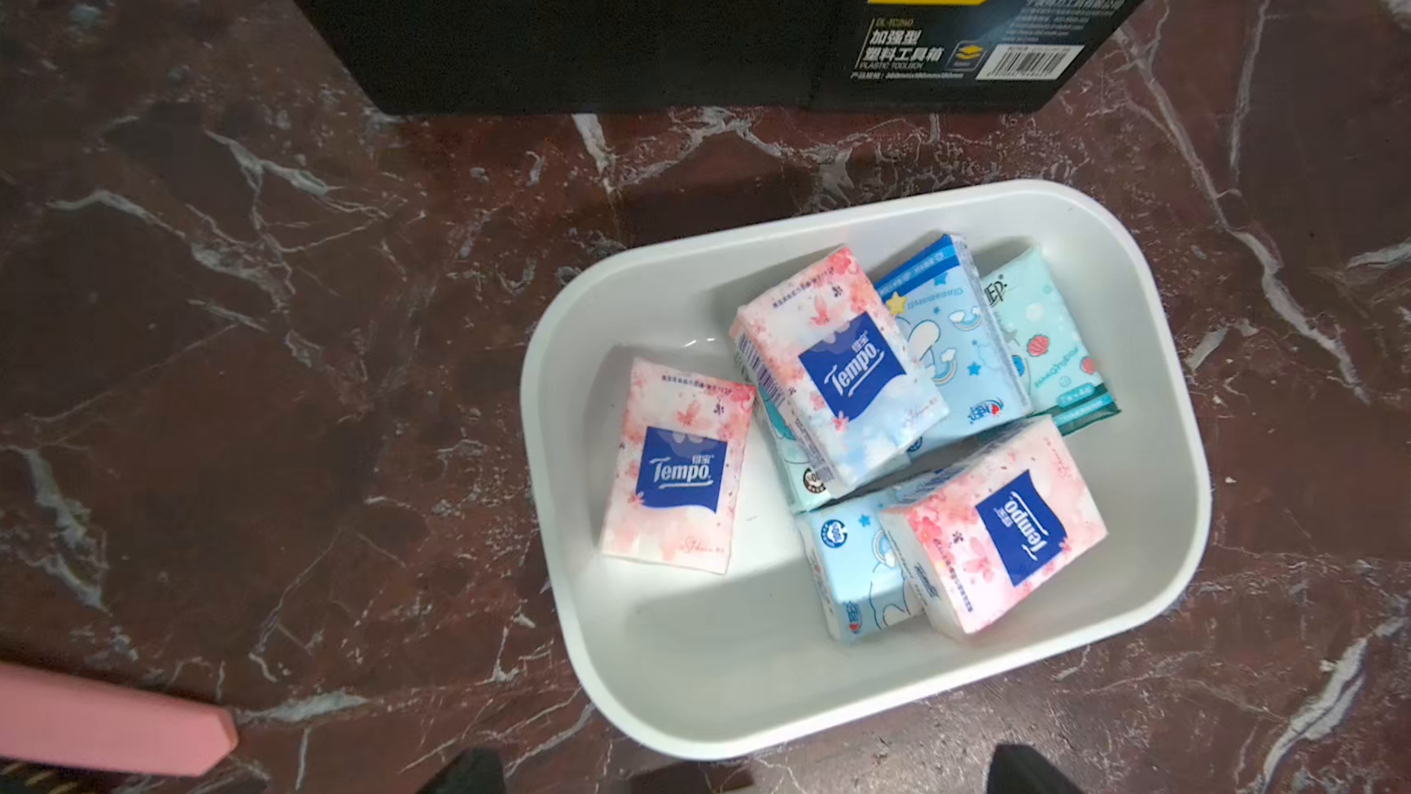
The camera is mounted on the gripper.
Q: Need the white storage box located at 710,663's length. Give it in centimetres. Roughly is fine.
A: 25
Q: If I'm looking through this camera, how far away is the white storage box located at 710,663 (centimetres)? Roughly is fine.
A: 22
